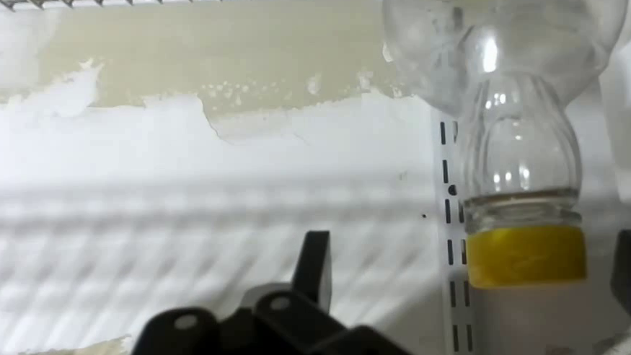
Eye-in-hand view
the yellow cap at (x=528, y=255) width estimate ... 0.016 metres
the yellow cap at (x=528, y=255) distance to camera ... 0.147 metres
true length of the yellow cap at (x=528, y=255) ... 0.034 metres
